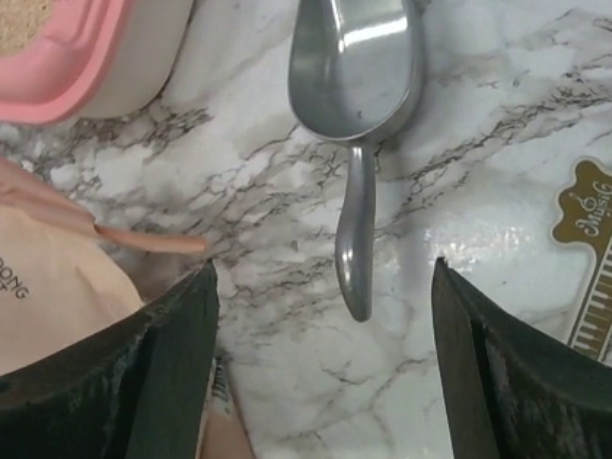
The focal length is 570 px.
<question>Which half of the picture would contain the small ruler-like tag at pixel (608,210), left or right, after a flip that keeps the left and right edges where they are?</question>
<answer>right</answer>
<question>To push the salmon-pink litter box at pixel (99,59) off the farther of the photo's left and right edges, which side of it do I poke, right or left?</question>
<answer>left</answer>
